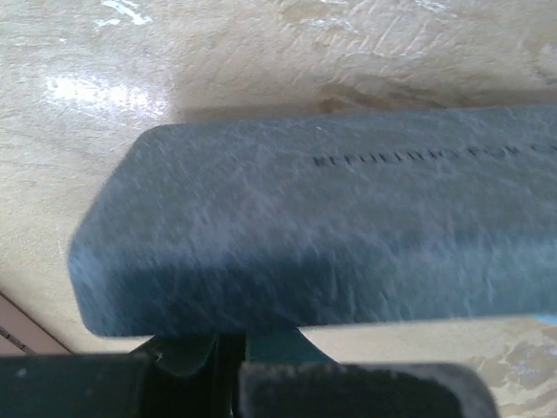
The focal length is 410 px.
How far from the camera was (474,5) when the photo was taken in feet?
0.396

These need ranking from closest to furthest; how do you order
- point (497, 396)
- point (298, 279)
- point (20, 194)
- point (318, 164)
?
point (298, 279), point (318, 164), point (20, 194), point (497, 396)

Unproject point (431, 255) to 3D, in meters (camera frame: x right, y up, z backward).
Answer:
(0.028, -0.009, -0.076)

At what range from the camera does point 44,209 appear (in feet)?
0.485

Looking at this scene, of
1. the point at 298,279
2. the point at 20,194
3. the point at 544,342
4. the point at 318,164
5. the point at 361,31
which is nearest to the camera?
the point at 298,279

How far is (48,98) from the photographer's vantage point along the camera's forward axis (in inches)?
4.96

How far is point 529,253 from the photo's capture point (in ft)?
0.254

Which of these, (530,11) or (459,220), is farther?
(530,11)

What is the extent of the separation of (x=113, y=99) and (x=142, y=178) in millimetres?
45

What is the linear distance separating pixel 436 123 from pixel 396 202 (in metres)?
0.047

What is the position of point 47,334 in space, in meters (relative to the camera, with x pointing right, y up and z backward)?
(-0.106, -0.057, -0.183)

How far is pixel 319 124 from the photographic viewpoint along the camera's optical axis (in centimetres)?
12.2

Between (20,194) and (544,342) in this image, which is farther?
(544,342)

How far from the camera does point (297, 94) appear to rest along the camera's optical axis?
0.131m

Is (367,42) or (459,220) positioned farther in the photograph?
(367,42)

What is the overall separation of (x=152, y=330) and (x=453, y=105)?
11.6 centimetres

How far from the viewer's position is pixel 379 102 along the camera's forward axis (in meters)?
0.135

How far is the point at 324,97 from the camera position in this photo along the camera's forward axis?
13.3 cm

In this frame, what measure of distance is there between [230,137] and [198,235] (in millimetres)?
46

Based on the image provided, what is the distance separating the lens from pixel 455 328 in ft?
0.655

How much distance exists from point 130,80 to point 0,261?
96mm

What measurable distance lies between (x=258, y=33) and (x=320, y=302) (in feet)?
0.269

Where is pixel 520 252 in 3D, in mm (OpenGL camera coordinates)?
(45, -8, -77)
